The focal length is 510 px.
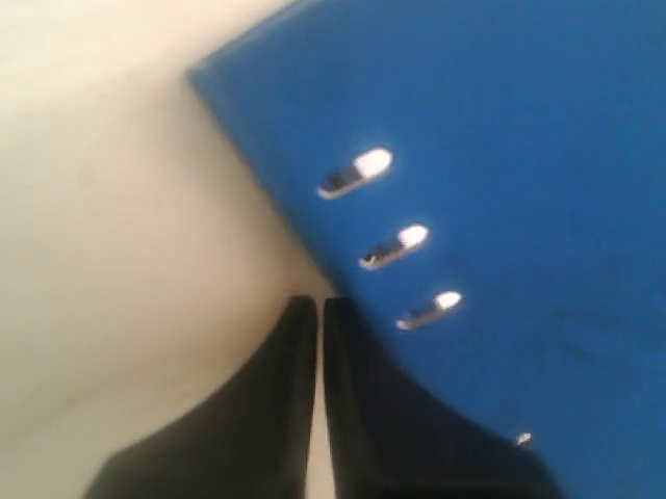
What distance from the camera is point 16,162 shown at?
0.290 feet

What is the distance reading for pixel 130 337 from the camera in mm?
100

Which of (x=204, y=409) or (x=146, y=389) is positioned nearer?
(x=204, y=409)

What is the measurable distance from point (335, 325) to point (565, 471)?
126 millimetres

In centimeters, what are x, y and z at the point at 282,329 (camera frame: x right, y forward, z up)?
(-0.9, 9.9, -2.0)

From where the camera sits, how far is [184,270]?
0.107 metres

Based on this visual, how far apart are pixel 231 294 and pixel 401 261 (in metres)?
0.043

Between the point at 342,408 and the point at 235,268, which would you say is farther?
the point at 235,268

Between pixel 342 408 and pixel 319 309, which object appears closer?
pixel 342 408

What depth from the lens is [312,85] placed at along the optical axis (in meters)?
0.109

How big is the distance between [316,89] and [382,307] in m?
0.056

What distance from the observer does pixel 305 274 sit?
0.127 meters

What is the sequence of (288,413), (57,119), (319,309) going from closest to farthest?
(288,413), (57,119), (319,309)

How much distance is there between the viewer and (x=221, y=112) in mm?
108

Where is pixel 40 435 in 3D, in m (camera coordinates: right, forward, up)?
(-0.050, 0.090, -0.036)

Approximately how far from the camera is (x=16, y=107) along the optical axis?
0.291 ft

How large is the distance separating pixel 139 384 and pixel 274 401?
41mm

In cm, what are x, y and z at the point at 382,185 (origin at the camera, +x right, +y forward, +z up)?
(1.2, 12.0, 1.0)

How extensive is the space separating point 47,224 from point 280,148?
4.7cm

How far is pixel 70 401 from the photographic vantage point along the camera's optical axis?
0.305 ft

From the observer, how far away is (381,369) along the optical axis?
0.085m

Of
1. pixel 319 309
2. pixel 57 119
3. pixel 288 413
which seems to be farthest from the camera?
pixel 319 309
